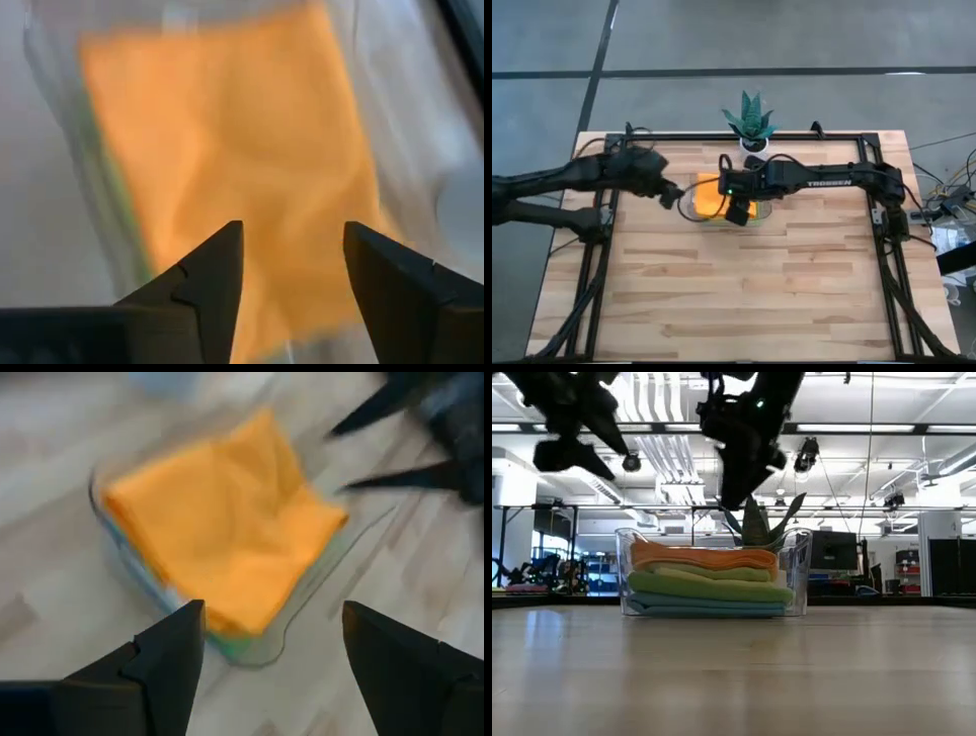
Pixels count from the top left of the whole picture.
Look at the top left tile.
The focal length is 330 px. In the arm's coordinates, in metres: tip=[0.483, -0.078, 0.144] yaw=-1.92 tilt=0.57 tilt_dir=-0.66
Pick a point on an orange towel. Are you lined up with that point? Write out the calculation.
Orange towel: pixel (232, 149)
Going straight down, the gripper lands at: (254, 237)
Gap right in the image ≈ -0.017 m
Gap up in the image ≈ 0.055 m
Image right, in the arm's axes = (cos(yaw), sin(yaw)) = (cos(-1.92), sin(-1.92)) = (-0.342, -0.940)
Image up, in the arm's axes = (-sin(yaw), cos(yaw)) = (0.940, -0.342)
Move = gap right * image right + gap up * image up = -0.017 * (-0.342, -0.940) + 0.055 * (0.940, -0.342) = (0.058, -0.003) m
Target = tip + move = (0.483, -0.078) + (0.058, -0.003) = (0.541, -0.081) m
Length of the move = sqrt(0.058^2 + (-0.003)^2) = 0.058 m
Lined up (within 0.02 m)? 0.058 >= 0.02, so no
